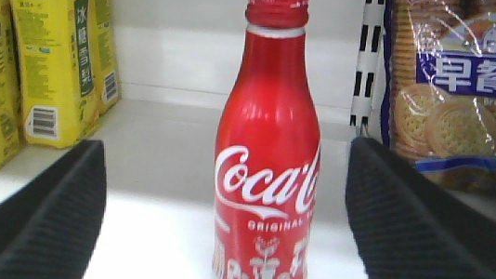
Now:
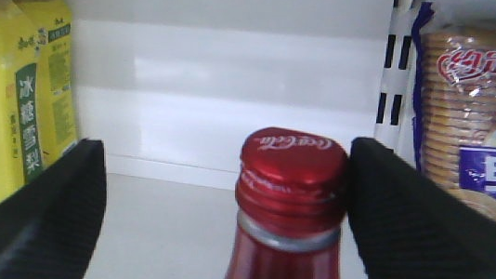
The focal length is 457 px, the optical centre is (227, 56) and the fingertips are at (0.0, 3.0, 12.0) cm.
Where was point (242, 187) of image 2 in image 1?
[249, 7]
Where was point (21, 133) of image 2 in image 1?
[78, 51]
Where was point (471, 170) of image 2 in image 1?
[425, 69]
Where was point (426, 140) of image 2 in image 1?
[394, 52]
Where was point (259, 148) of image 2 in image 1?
out of view
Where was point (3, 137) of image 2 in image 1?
[65, 51]
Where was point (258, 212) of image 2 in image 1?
[258, 17]
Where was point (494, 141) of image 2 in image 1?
[443, 46]
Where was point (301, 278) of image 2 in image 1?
[283, 54]
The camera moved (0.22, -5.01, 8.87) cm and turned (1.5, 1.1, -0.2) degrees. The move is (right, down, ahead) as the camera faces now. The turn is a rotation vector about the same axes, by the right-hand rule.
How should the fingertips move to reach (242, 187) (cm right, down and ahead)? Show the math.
Same point in image 1: (249, 7)
Lens distortion: small
Without the rotation = (249, 7) rotated by (-1.5, -1.1, 0.2) degrees = (240, 19)
Shift in y = 19 - 187 = -168 px
Pixels from centre = 19 - 56 = -37 px
Depth = (focal length × move down - pixels from centre × move ahead) / shift = (457 × (-5.01) - (-37) × 8.87) / (-168) = (-2289.57 - (-328.19)) / (-168) = -1961.38 / (-168) = 11.7 cm
Right of the camera = (x - centre x) × depth / focal length = (242 - 227) × 11.7 / 457 = 0.4 cm
Down from the camera = (y - centre y) × depth / focal length = (187 - 56) × 11.7 / 457 = 3.4 cm
Offset = (right, down, depth) - fingertips = (0.4, 3.4, 11.7) - (0.0, 3.0, 12.0) = (0.4, 0.4, -0.3) cm
Between the fingers? yes
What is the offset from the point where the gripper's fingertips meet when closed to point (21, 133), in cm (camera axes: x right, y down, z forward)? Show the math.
Same point in image 1: (78, 51)
Lens distortion: small
Without the rotation = (78, 51) rotated by (-1.5, -1.1, 0.2) degrees = (68, 62)
Shift in y = 62 - 133 = -71 px
Pixels from centre = 62 - 56 = 6 px
Depth = (focal length × move down - pixels from centre × move ahead) / shift = (457 × (-5.01) - 6 × 8.87) / (-71) = (-2289.57 - 53.22) / (-71) = -2342.79 / (-71) = 33.0 cm
Right of the camera ≈ -14.7 cm
Down from the camera ≈ 5.5 cm
Offset = (right, down, depth) - fingertips = (-14.7, 5.5, 33.0) - (0.0, 3.0, 12.0) = (-14.7, 2.5, 21.0) cm
Between the fingers? no
